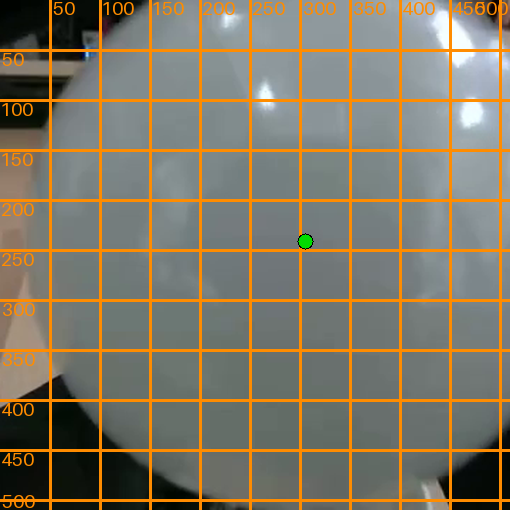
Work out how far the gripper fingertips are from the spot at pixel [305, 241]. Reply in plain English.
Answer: Distance from the fingertips to the spot at pixel [305, 241]: 2.4 inches.
